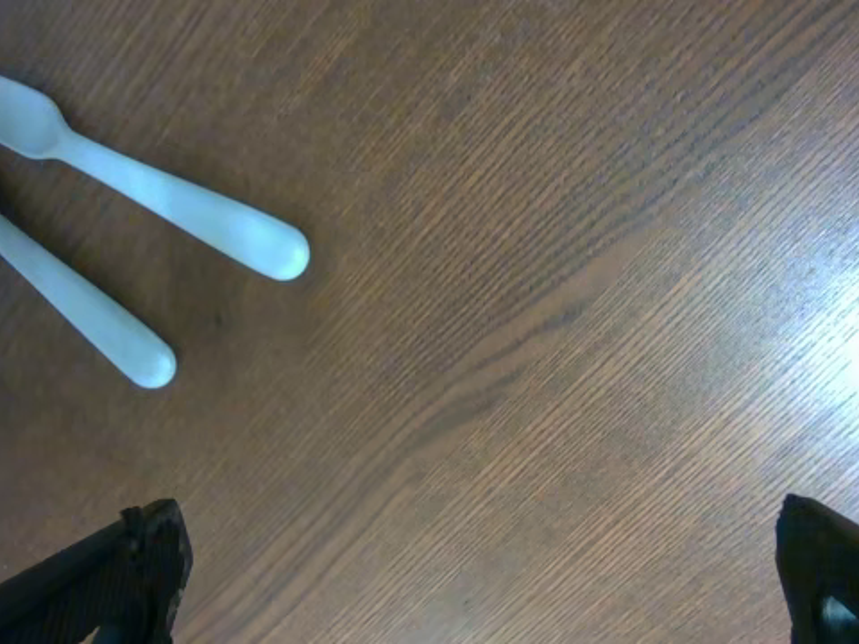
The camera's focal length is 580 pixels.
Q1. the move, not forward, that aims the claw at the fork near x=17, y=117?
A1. Left: 0.176 meters, up: 0.050 meters

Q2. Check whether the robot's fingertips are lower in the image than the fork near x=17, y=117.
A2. Yes

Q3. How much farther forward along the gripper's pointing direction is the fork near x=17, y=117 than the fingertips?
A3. Approximately 0.163 meters

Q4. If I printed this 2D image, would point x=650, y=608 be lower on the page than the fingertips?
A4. Yes

